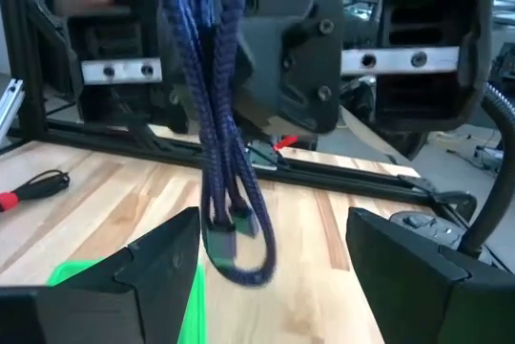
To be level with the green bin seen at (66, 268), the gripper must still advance 0.097m.
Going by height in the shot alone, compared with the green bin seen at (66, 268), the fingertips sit higher.
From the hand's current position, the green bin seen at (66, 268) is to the left.
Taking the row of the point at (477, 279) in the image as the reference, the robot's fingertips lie above it.
